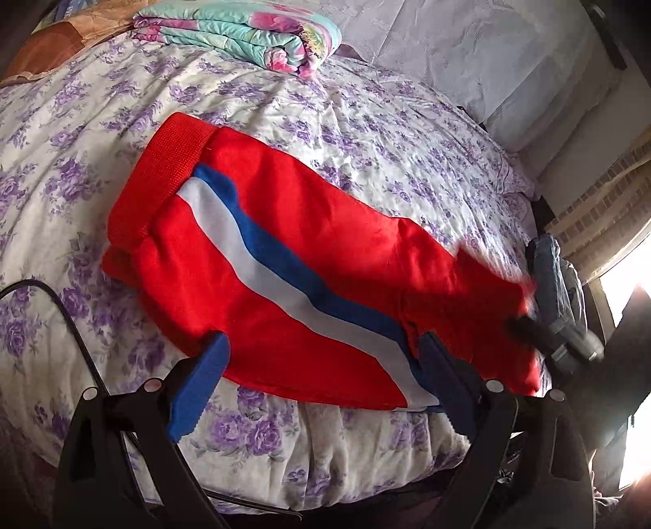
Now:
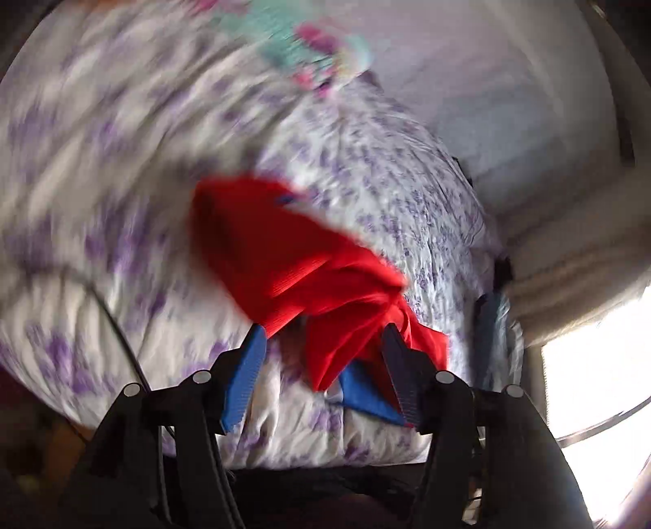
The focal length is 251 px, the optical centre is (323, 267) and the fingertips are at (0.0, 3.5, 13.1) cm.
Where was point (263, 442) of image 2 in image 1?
[337, 482]
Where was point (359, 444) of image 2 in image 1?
[450, 447]
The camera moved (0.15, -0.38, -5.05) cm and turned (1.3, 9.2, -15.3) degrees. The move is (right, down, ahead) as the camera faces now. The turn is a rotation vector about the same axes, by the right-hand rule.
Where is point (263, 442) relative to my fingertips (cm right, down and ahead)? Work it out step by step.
Same point in image 1: (337, 482)
Lens distortion: too large to triangulate
Depth ≈ 16.4 cm
Right of the camera ≈ -4.9 cm
Down from the camera ≈ 14.3 cm
Offset = (right, down, depth) − fingertips = (-4.9, 14.3, 16.4) − (0.0, 3.5, 13.1) = (-4.9, 10.8, 3.3) cm
Between the fingers? no
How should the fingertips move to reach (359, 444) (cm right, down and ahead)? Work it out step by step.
Same point in image 1: (450, 447)
Lens distortion: too large to triangulate
Depth ≈ 22.3 cm
Right of the camera ≈ 3.9 cm
Down from the camera ≈ 19.3 cm
Offset = (right, down, depth) − fingertips = (3.9, 19.3, 22.3) − (0.0, 3.5, 13.1) = (3.9, 15.8, 9.2) cm
Between the fingers? no
